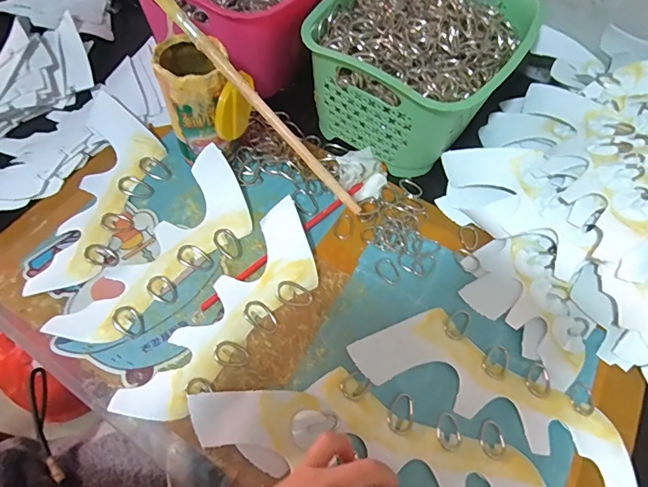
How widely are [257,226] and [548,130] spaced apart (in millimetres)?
320

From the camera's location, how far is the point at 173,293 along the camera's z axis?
399mm

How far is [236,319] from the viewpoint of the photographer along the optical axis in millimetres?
382

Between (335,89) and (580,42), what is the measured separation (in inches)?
13.00

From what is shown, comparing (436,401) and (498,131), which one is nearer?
(436,401)

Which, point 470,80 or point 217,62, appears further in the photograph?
point 470,80

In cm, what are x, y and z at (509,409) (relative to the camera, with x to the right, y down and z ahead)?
(15.3, 13.8, 36.1)

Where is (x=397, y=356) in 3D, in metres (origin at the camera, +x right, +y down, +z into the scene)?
(0.064, 0.098, 0.378)

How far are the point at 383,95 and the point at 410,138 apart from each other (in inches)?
2.05

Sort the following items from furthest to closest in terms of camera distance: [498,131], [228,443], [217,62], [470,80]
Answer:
[498,131]
[470,80]
[217,62]
[228,443]

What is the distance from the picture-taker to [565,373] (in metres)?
0.379

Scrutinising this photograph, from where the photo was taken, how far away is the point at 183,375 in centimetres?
35.4

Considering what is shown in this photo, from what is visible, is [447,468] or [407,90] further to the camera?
[407,90]

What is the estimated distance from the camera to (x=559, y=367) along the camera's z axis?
0.381 metres

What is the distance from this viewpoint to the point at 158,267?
40.3cm

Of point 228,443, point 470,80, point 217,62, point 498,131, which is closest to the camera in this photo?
point 228,443

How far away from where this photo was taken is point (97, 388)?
35.1 centimetres

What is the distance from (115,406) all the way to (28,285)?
143 mm

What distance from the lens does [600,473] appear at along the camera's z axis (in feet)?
1.123

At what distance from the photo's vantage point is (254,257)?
1.375 ft

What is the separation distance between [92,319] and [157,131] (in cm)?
24.1

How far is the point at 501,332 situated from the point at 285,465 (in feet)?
0.720

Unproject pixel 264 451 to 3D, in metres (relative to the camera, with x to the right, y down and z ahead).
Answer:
(-0.045, 0.157, 0.329)
